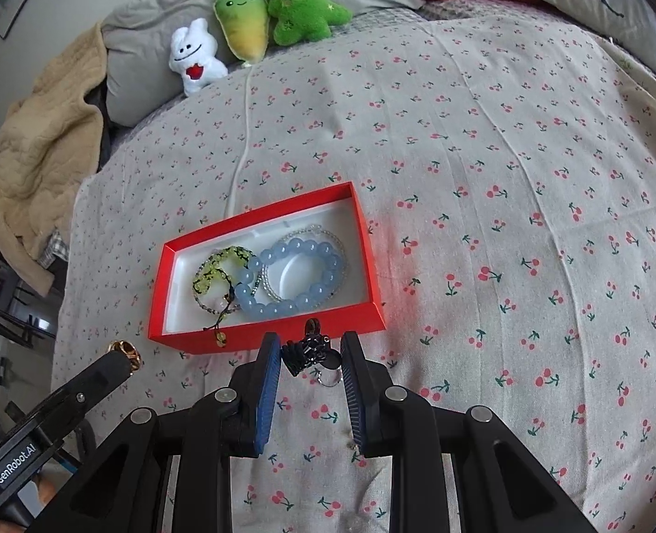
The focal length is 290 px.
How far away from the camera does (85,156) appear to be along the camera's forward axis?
1.939 feet

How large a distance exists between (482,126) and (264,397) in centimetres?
30.8

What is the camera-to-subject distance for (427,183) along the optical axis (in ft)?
0.762

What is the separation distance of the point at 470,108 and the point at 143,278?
44.3 centimetres

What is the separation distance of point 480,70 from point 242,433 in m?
0.417

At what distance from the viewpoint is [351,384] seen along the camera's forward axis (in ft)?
0.301

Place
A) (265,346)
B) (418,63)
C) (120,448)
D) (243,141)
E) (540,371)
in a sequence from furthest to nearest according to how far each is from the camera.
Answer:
(243,141), (418,63), (540,371), (265,346), (120,448)

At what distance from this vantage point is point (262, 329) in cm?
17.6

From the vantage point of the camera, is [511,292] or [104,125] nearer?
[511,292]

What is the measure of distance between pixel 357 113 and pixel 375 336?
24.7 centimetres

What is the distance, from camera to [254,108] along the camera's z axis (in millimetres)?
358

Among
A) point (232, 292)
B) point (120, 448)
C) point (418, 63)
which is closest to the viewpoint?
point (120, 448)

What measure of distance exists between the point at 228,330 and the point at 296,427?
0.087 meters

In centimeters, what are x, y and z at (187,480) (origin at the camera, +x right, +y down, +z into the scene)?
(-3.0, 4.7, 4.3)

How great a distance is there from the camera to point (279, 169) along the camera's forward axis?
0.955ft

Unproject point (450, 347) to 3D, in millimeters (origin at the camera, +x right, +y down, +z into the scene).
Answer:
(81, 52, 169)

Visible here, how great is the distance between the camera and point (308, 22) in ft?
1.351

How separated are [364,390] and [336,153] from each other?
0.241m

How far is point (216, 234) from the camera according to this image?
23.1 centimetres

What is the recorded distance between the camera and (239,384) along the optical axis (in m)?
0.084

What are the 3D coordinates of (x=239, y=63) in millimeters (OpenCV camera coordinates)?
(-189, -453, 493)

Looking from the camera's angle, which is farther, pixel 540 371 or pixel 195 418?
pixel 540 371

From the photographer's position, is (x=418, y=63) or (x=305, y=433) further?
(x=418, y=63)
